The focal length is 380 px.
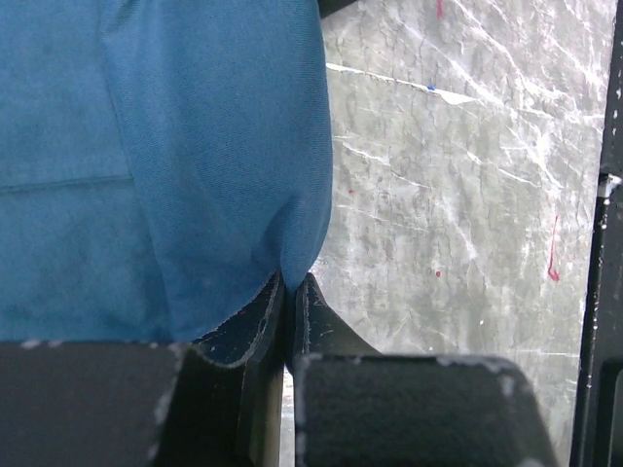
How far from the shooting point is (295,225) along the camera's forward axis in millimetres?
143

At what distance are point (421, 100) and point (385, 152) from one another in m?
0.04

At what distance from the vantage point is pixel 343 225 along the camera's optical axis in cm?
19.1

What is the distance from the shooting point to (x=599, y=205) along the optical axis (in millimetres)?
242

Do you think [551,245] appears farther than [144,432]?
Yes

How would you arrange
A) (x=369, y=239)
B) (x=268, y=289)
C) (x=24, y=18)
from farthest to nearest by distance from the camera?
(x=369, y=239)
(x=24, y=18)
(x=268, y=289)

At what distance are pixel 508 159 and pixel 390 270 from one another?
9.9 cm

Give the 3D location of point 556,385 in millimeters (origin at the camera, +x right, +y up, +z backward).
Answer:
(155, -94, -237)

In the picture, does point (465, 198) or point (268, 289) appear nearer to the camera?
point (268, 289)

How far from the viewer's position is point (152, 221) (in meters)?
0.15

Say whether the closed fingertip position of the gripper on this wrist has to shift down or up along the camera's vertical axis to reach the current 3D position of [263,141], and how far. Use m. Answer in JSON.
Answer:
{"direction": "up", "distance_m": 0.054}

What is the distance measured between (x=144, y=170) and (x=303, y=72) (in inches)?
2.86

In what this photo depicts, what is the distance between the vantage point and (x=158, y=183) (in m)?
0.15

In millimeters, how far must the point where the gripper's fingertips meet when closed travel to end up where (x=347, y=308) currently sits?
54

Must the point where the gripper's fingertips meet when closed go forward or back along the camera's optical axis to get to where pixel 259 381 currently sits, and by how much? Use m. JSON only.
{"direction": "back", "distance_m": 0.086}

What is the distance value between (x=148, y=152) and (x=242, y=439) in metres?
0.12

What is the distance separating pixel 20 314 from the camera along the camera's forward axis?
0.475 feet

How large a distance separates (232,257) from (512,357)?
7.08 inches

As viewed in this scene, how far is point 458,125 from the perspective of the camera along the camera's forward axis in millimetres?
209

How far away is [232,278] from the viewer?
0.526 ft

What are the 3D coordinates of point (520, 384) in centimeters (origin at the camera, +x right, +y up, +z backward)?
(1.8, -1.3, -3.2)

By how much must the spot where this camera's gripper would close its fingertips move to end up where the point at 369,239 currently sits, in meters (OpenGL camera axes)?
(0.036, 0.016, -0.046)

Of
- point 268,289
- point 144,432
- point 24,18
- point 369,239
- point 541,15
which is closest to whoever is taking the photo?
point 144,432

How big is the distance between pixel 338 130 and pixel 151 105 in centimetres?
8.6

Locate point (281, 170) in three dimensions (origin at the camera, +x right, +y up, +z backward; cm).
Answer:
(-1.1, 2.5, -14.7)

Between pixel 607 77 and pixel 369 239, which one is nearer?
pixel 369 239

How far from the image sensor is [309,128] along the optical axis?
14.6 centimetres
